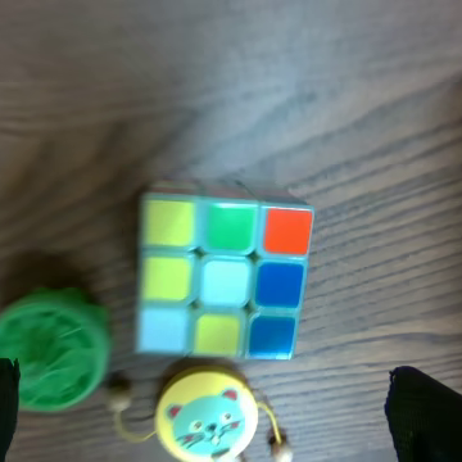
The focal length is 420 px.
If a second camera were placed far out along the first camera's view direction, facing back at it, which object would it see as closer, the yellow disc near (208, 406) or the cube near (225, 229)? -> The yellow disc.
Compared with the spot now at the image centre, does the green toy slip out of the picture earlier or later when the camera turns right? -> Earlier.
If the green toy stays put and the yellow disc is nudged so they separate, which way is the yellow disc nudged, left or right, as the camera sees it? -> Right.
If someone denied that the cube near (225, 229) is farther from the camera than the yellow disc, would they be right or wrong? -> Right.
